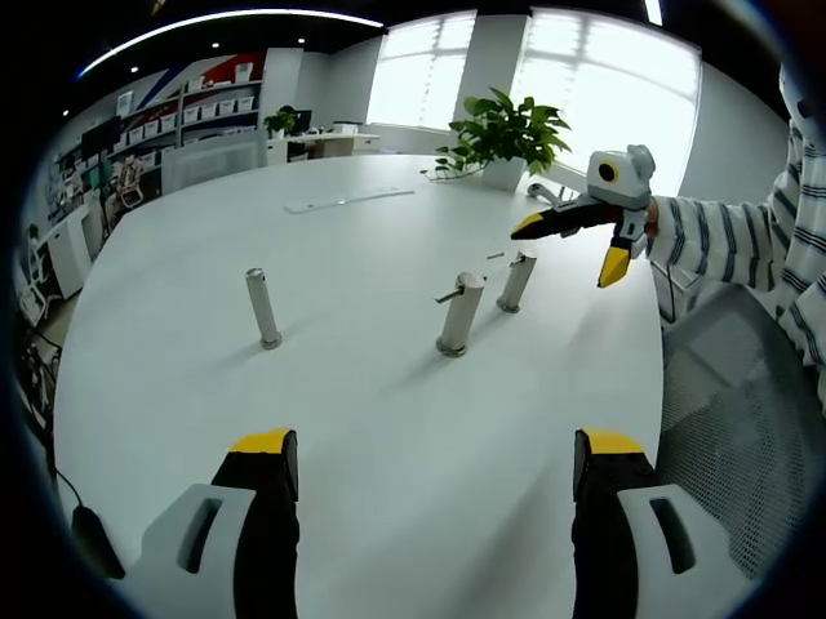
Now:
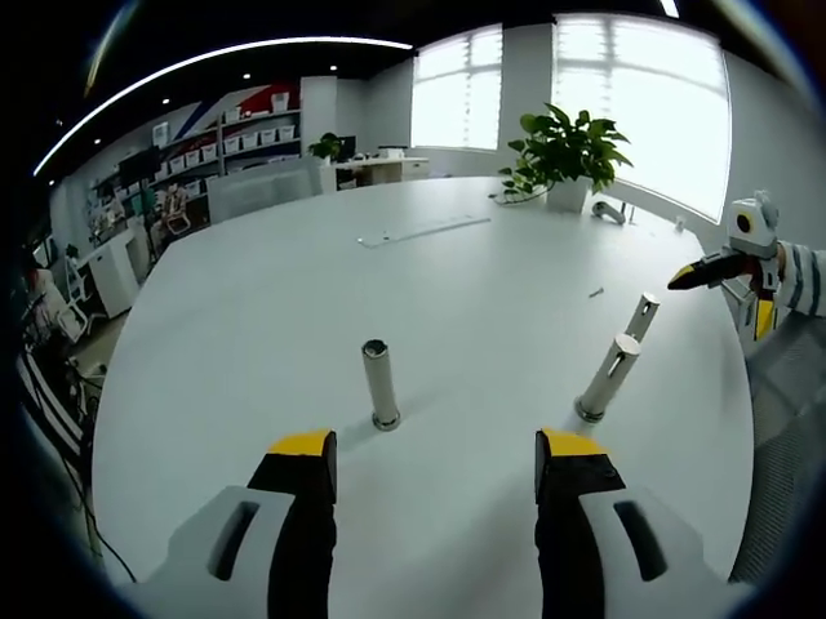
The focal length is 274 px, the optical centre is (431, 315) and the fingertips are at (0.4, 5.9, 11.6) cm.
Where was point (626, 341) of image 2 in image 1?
[472, 277]
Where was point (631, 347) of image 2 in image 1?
[475, 283]
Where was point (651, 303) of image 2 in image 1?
[526, 257]
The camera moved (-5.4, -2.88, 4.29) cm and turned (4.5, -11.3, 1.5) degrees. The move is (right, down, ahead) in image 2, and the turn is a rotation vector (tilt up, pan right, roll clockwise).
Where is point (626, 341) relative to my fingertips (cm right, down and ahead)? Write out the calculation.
Match in image 1: (472, 277)
Lens distortion: too large to triangulate
Depth by eye: about 13.5 cm
Right of the camera: about 11.8 cm
Down from the camera: about 1.6 cm
Offset = (right, down, depth) - fingertips = (11.8, 1.6, 13.5) - (0.4, 5.9, 11.6) = (11.4, -4.3, 1.9) cm
Between the fingers? no
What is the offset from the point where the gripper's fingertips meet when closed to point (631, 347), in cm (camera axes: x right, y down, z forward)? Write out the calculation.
Match in image 1: (475, 283)
Lens distortion: too large to triangulate
Depth by eye: about 13.1 cm
Right of the camera: about 12.0 cm
Down from the camera: about 1.9 cm
Offset = (right, down, depth) - fingertips = (12.0, 1.9, 13.1) - (0.4, 5.9, 11.6) = (11.6, -4.0, 1.5) cm
Between the fingers? no
